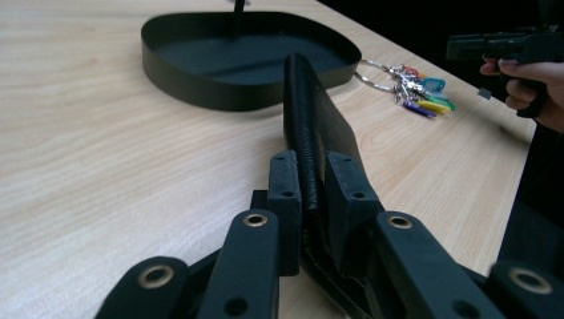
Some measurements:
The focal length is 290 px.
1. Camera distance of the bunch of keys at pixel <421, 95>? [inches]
Approx. 16 inches
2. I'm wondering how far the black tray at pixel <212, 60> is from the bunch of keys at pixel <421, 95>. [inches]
Approx. 11 inches
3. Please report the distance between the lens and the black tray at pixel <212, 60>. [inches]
Approx. 13 inches
